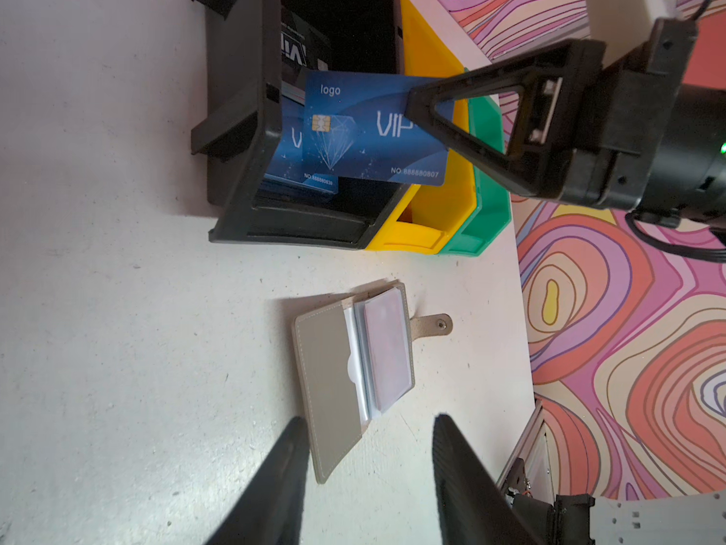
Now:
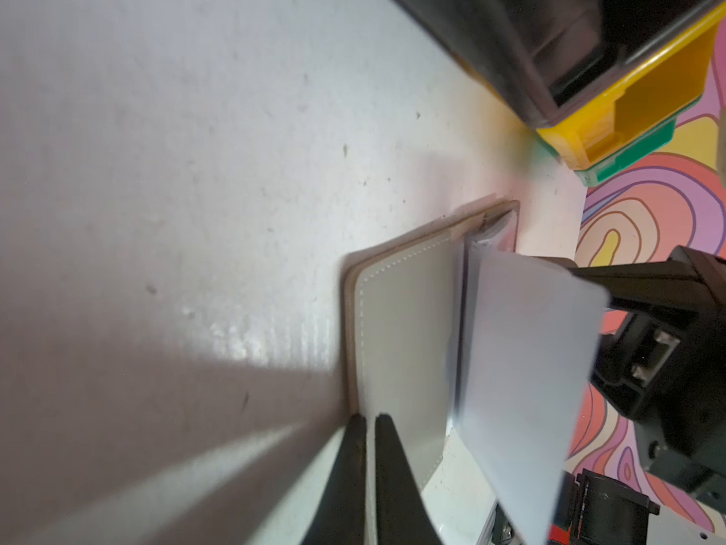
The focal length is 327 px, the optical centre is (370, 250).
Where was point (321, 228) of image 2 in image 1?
[253, 310]
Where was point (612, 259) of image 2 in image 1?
[557, 307]
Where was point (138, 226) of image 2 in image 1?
[193, 315]
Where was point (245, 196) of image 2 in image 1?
[223, 303]
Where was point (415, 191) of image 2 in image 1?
[302, 289]
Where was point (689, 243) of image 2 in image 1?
[610, 280]
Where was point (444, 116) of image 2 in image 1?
[314, 254]
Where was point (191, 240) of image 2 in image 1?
[207, 318]
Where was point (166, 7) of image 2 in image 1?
[199, 260]
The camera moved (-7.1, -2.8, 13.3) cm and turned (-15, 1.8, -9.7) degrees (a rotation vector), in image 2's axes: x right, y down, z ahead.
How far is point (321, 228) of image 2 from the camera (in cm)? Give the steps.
Match in image 1: (253, 310)
Lens distortion: small
Corrected for the turn = (253, 310) rotated by (15, -1.8, 9.7) degrees = (241, 203)
Disparity in x = 241 − 321 = -80 px
Pixels from centre = 241 − 370 = -129 px
Depth = (focal length × move right − pixels from centre × move ahead) ÷ disparity = (327 × (-7.1) − (-129) × 13.3) ÷ (-80) = (-2321.7 − (-1715.7)) ÷ (-80) = -606 ÷ (-80) = 7.6 cm
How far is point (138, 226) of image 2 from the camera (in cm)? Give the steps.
Match in image 1: (193, 315)
Lens distortion: small
Corrected for the turn = (193, 315) rotated by (15, -1.8, 9.7) degrees = (179, 197)
Disparity in x = 179 − 138 = 41 px
Pixels from centre = 179 − 370 = -191 px
Depth = (focal length × move right − pixels from centre × move ahead) ÷ disparity = (327 × (-7.1) − (-191) × 13.3) ÷ 41 = (-2321.7 − (-2540.3)) ÷ 41 = 218.6 ÷ 41 = 5.3 cm
